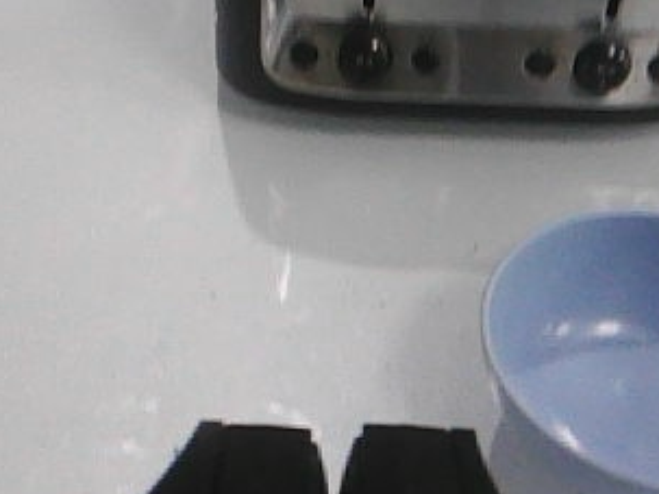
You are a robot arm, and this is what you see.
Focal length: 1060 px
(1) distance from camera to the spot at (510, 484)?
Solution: approx. 41.1 cm
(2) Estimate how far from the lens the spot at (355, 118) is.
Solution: approx. 56.2 cm
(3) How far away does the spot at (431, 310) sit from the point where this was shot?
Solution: approx. 47.1 cm
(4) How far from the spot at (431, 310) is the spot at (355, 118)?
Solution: approx. 13.6 cm
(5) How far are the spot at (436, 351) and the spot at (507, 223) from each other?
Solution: approx. 8.9 cm
